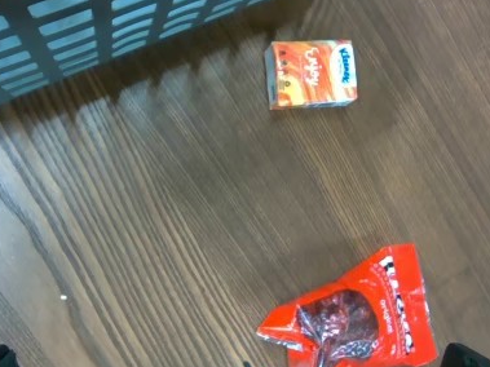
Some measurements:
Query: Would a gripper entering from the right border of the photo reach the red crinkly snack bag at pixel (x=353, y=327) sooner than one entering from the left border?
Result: yes
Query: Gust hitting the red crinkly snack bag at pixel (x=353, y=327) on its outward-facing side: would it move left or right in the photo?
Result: left
